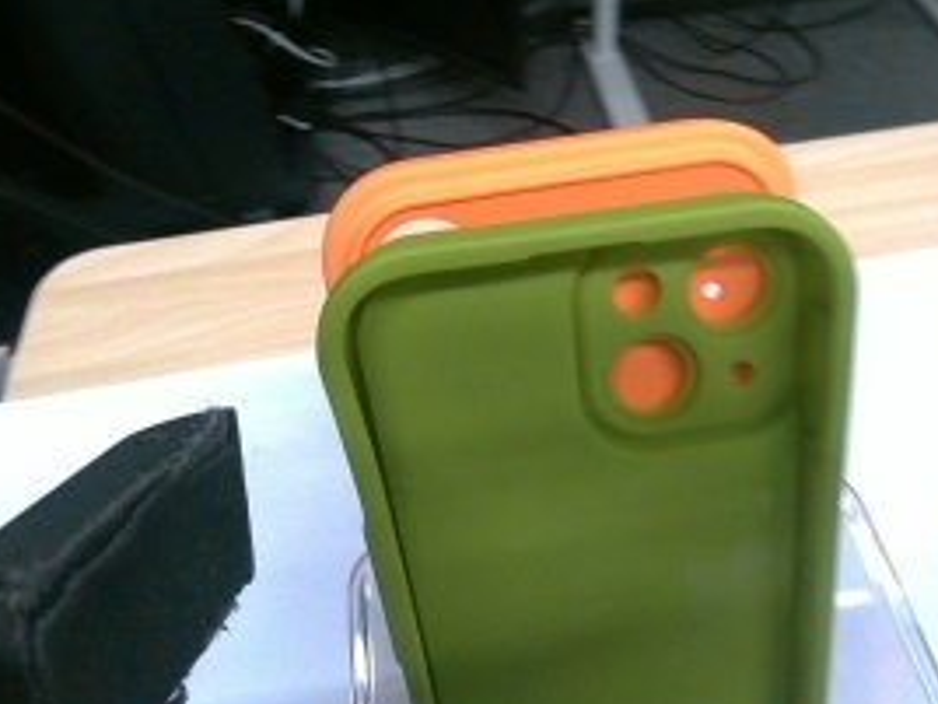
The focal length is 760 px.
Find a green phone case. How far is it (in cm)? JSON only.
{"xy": [600, 516], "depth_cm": 12.5}
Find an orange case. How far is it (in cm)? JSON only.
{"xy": [680, 159], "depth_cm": 11.0}
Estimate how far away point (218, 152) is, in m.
1.135
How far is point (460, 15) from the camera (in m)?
1.356
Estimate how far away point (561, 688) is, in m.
0.136
